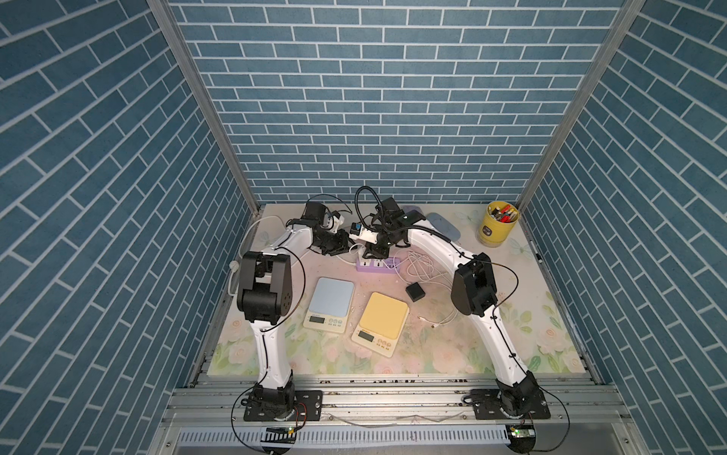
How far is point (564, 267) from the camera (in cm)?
99.3
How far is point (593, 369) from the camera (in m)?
0.865
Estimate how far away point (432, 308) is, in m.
0.939
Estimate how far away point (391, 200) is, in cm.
82.6
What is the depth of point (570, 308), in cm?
97.5
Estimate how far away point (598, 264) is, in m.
0.842
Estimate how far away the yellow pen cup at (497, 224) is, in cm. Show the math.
Real size ≈ 12.5 cm
Edges: (481, 218), (513, 230)
Size in pixels = √((513 - 481)² + (230 - 218)²) = 34 px
Focal length ≈ 280 px
Depth = focal length × real size / size in pixels = 280 × 12.5 / 34 = 102.9 cm
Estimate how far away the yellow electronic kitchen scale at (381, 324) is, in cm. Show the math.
Real size ≈ 13.6 cm
Edges: (361, 315), (401, 332)
Size in pixels = √((401 - 361)² + (332 - 315)²) = 43 px
Depth = focal length × real size / size in pixels = 280 × 13.6 / 43 = 88.6 cm
